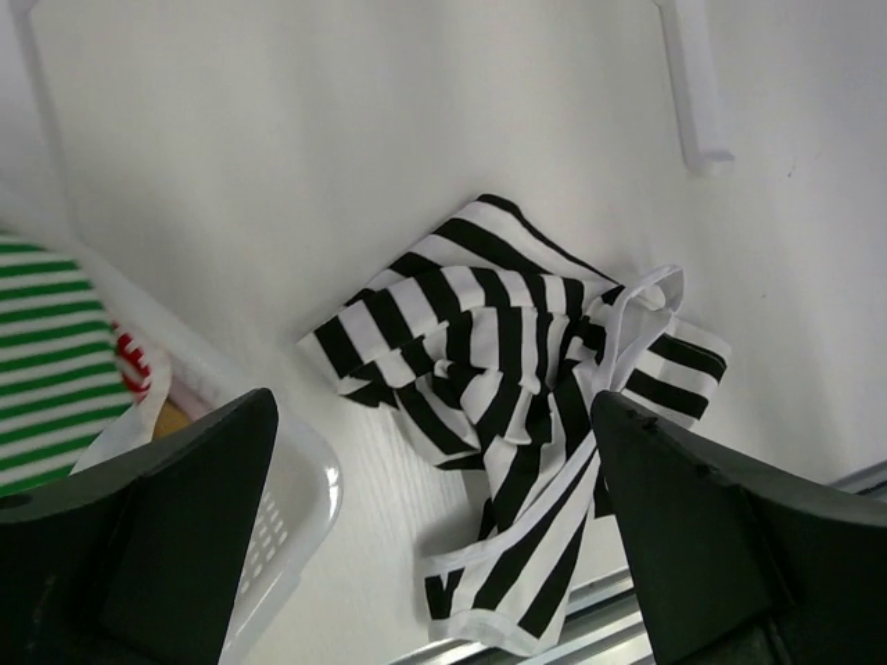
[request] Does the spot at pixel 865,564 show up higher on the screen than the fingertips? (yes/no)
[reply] No.
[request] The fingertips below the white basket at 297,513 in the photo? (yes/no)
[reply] No.
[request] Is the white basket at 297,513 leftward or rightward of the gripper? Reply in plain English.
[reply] Measured against the claw, the white basket lies left.
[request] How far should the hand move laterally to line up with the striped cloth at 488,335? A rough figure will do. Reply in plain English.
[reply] Lining my fingers up with the striped cloth at 488,335 takes a sideways move of 3cm to the right.
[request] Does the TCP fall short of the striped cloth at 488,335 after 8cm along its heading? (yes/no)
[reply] Yes.
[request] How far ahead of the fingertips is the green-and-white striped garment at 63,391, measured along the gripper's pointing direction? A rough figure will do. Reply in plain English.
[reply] The green-and-white striped garment lies ahead of the gripper tips, along the gripper axis, by 4cm.
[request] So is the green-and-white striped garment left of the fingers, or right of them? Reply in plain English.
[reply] Relative to the end effector, the green-and-white striped garment falls on the left.
